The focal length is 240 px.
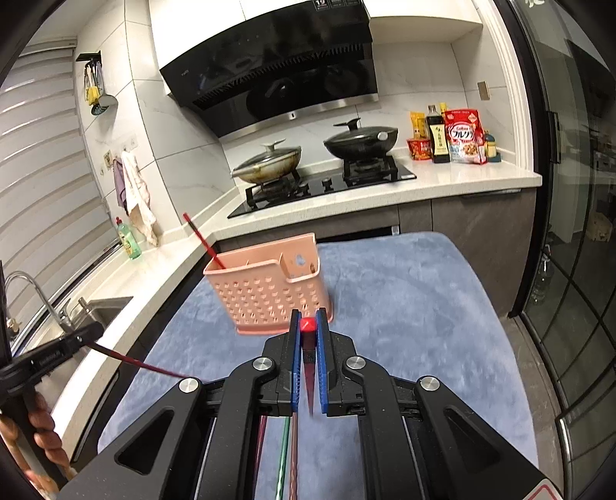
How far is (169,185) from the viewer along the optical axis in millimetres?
817

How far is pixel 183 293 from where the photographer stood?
0.667m

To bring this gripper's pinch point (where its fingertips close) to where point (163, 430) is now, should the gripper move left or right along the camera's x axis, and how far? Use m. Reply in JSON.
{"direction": "left", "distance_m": 0.043}

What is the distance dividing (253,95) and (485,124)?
1177mm

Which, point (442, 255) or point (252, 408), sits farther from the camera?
point (442, 255)

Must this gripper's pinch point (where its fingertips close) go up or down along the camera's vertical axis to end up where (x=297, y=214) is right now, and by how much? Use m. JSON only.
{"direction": "up", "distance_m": 0.183}

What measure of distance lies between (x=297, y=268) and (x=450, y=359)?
0.947 feet

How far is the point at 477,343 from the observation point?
10.70 inches

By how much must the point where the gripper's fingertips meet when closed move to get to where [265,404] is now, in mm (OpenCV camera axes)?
(-14, 8, -68)

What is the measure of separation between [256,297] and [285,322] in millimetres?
70

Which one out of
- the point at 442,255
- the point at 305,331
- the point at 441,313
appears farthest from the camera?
the point at 442,255

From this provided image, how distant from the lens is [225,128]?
1100 mm

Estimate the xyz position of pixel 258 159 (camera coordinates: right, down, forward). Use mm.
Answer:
(-216, -420, 933)

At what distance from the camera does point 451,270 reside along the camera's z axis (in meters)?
0.418

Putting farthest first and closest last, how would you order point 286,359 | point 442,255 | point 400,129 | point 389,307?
point 400,129, point 442,255, point 389,307, point 286,359

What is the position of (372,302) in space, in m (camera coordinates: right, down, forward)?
(0.113, 0.080, 0.416)

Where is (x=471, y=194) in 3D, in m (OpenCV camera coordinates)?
(0.556, -0.223, 0.664)

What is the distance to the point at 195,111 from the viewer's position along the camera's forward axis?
951 millimetres

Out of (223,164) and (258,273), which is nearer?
(258,273)

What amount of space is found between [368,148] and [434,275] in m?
0.597

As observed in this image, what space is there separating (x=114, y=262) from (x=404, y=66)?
1.795m

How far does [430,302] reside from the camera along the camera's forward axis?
37.2 cm

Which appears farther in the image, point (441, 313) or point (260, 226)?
point (260, 226)

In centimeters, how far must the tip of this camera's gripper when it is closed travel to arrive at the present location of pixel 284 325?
29.1

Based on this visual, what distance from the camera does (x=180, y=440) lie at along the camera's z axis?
39 mm

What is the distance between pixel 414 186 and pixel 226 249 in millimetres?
732

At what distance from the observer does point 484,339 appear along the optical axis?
0.272m
